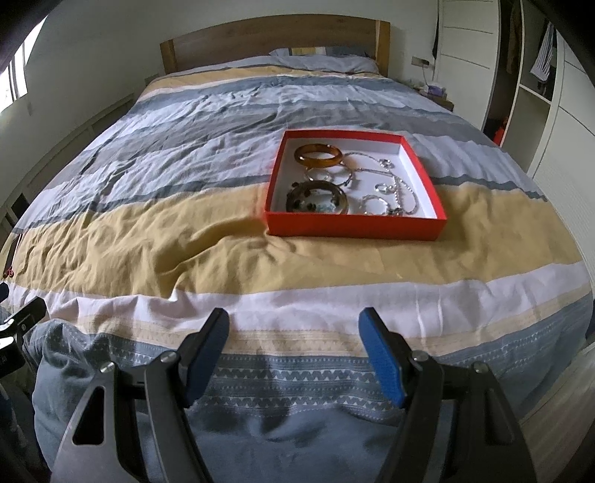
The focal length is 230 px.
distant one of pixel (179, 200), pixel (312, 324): pixel (179, 200)
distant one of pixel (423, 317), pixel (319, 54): pixel (319, 54)
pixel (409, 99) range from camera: 0.677 m
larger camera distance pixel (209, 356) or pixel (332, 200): pixel (332, 200)
